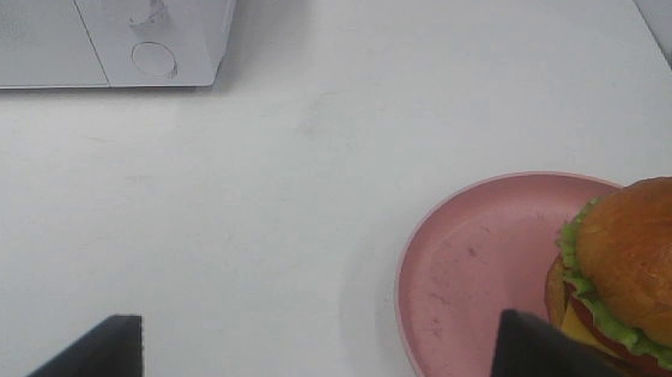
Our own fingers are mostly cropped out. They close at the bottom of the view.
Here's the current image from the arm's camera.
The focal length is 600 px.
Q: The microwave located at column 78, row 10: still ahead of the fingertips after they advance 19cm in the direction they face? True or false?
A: true
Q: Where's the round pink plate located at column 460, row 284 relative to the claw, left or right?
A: right
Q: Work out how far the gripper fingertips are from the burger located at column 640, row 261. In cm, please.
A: 21cm
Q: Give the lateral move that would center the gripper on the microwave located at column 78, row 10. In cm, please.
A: left 18cm
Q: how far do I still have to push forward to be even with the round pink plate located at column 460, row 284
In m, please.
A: 0.24m
